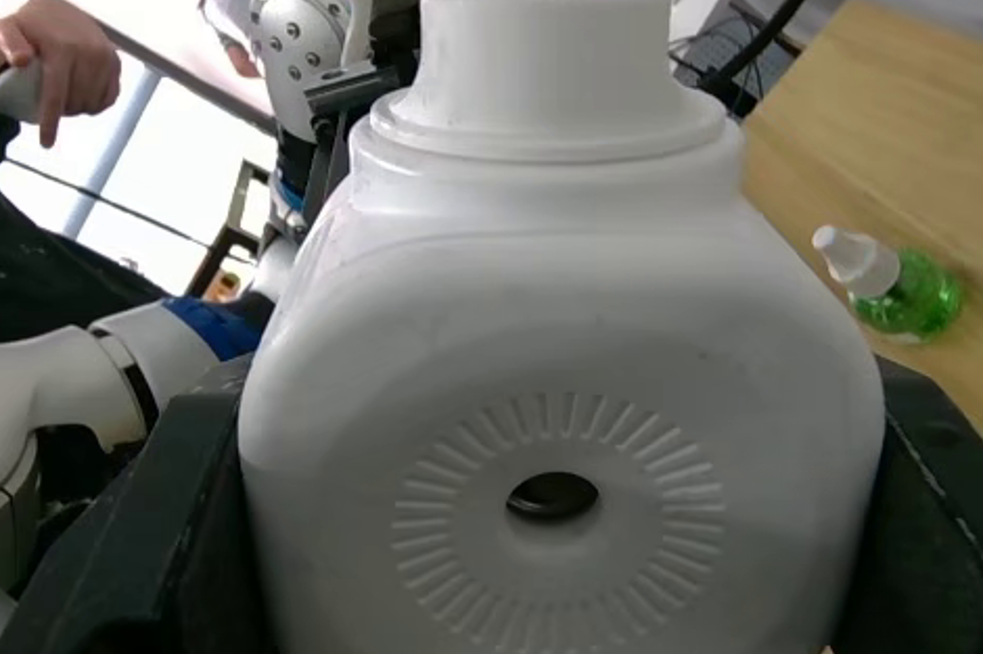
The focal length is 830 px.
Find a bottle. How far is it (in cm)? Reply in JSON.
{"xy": [906, 297], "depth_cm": 39.4}
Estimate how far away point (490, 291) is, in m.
0.064
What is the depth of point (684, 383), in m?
0.066
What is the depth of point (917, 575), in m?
0.067
